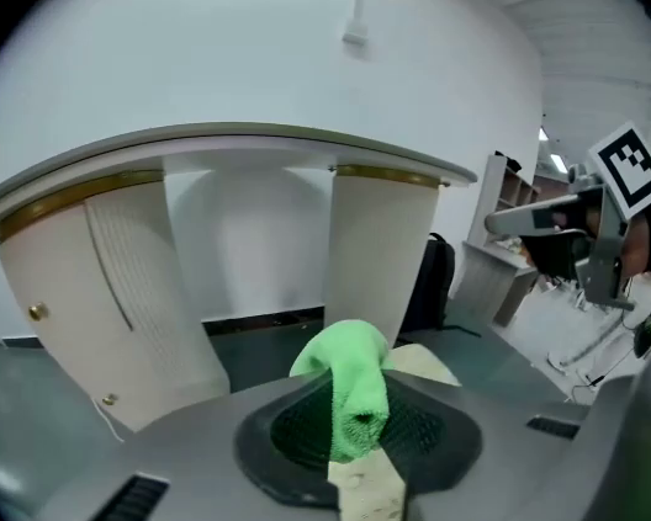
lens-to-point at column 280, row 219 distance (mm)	738
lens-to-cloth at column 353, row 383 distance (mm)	89
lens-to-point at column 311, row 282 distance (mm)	893
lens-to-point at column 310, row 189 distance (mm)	719
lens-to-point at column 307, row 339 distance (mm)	870
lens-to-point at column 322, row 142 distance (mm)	218
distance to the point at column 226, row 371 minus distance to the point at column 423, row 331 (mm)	-192
